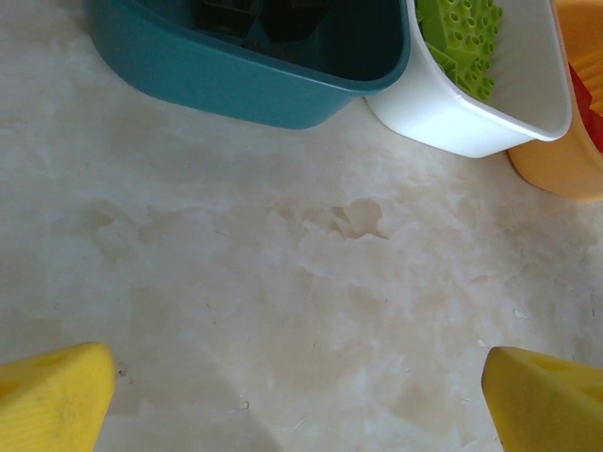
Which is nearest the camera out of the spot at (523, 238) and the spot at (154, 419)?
The spot at (154, 419) is closest.

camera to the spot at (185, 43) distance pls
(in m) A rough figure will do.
Maybe 0.14 m.

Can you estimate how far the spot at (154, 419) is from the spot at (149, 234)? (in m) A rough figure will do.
I get 0.08 m.

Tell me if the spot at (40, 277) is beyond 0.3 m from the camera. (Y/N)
N

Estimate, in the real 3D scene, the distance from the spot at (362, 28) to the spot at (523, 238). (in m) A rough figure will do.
They're about 0.22 m apart.

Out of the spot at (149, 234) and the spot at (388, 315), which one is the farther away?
The spot at (388, 315) sits farther back.

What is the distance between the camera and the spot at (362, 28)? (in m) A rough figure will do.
Around 0.22 m.

